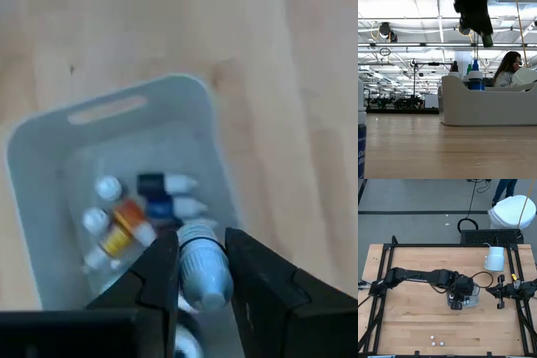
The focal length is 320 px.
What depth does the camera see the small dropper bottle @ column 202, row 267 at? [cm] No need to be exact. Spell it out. eight centimetres
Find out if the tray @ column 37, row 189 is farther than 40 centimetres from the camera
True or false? false
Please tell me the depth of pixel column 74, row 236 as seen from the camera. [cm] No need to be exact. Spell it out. twenty-six centimetres
